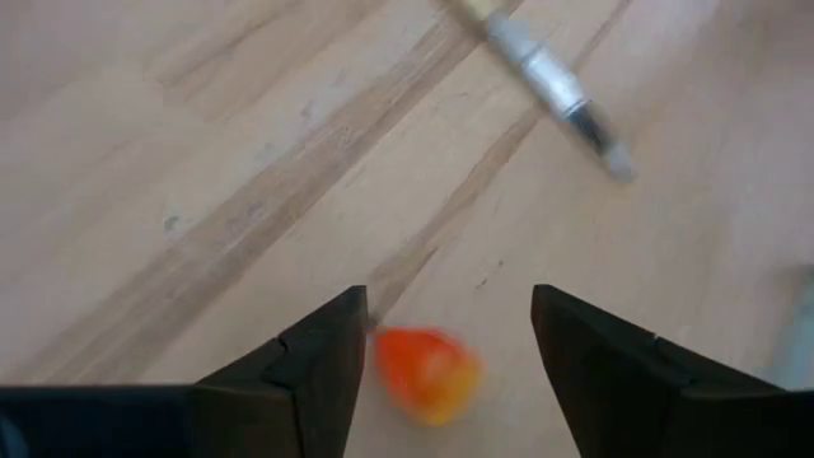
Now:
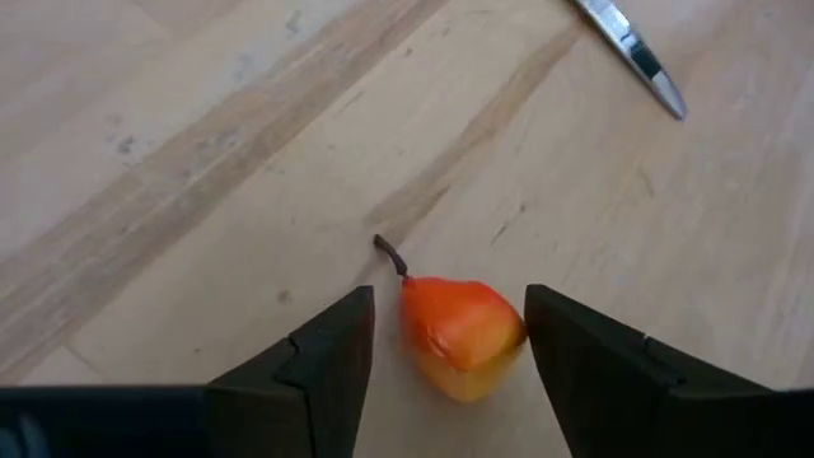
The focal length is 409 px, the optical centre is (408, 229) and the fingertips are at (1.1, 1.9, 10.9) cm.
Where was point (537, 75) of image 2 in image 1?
[509, 148]
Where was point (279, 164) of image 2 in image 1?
[298, 231]
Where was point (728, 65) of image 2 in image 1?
[668, 132]
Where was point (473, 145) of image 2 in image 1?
[458, 210]
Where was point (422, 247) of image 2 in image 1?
[417, 299]
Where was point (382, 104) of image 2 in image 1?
[382, 177]
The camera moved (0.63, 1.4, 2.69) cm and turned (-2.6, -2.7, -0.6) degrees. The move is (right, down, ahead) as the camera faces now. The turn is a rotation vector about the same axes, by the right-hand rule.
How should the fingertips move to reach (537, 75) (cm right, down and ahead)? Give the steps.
Same point in image 1: (509, 148)
Lens distortion: small
Without the rotation = (509, 148) rotated by (2.6, 2.7, 0.6) degrees = (532, 129)
Parallax in y = 129 - 75 = 54 px
Pixels from centre = 129 - 229 = -100 px
Depth = (focal length * move down - pixels from centre * move ahead) / parallax = (409 * 1.4 - (-100) * 2.69) / 54 = (572.6 - (-269)) / 54 = 841.6 / 54 = 15.6 cm
Right of the camera = (x - centre x) * depth / focal length = (537 - 408) * 15.6 / 409 = 4.9 cm
Down from the camera = (y - centre y) * depth / focal length = (75 - 229) * 15.6 / 409 = -5.9 cm
From the fingertips = (right, down, depth) - fingertips = (4.9, -5.9, 15.6) - (1.1, 1.9, 10.9) = (3.8, -7.8, 4.7) cm
Between the fingers? no
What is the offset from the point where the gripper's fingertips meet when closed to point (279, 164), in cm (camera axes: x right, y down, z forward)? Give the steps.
Same point in image 1: (298, 231)
Lens distortion: small
Without the rotation = (298, 231) rotated by (2.6, 2.7, 0.6) degrees = (318, 211)
Parallax in y = 211 - 164 = 47 px
Pixels from centre = 211 - 229 = -18 px
Depth = (focal length * move down - pixels from centre * move ahead) / parallax = (409 * 1.4 - (-18) * 2.69) / 47 = (572.6 - (-48.42)) / 47 = 621.02 / 47 = 13.2 cm
Right of the camera = (x - centre x) * depth / focal length = (279 - 408) * 13.2 / 409 = -4.2 cm
Down from the camera = (y - centre y) * depth / focal length = (164 - 229) * 13.2 / 409 = -2.1 cm
From the fingertips = (right, down, depth) - fingertips = (-4.2, -2.1, 13.2) - (1.1, 1.9, 10.9) = (-5.3, -4.0, 2.3) cm
Between the fingers? no
